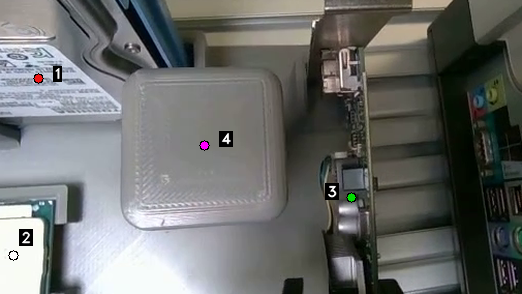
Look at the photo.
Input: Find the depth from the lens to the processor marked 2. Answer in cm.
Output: 17.2 cm
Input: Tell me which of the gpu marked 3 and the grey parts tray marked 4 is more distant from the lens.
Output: the gpu
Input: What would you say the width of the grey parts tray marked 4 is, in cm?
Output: 2.8 cm
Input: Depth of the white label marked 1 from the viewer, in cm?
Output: 13.2 cm
